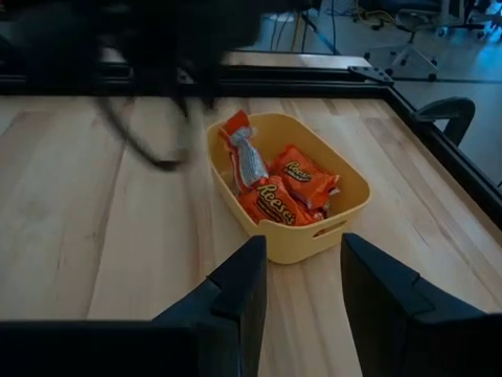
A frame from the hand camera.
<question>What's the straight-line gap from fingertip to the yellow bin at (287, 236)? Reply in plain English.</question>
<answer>Measured at the fingertips, my distance to the yellow bin at (287, 236) is 14 cm.</answer>
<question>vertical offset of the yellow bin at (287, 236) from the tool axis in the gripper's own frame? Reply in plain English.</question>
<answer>The up/down offset of the yellow bin at (287, 236) from the tool axis, in the end effector's frame, is 7 cm down.</answer>
